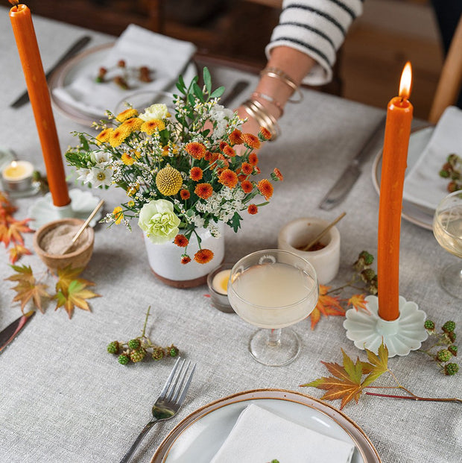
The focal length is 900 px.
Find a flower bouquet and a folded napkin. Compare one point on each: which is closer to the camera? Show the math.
Flower bouquet: at (177, 166), depth ~ 103.2 cm
Folded napkin: at (133, 57), depth ~ 147.7 cm
Comparison: 103.2 < 147.7
Closer to the camera: flower bouquet
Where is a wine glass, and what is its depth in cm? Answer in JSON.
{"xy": [273, 301], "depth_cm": 102.0}
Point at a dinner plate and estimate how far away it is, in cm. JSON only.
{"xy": [280, 402], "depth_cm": 97.7}
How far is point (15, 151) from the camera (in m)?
1.34
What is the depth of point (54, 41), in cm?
159.3
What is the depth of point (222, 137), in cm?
103.7
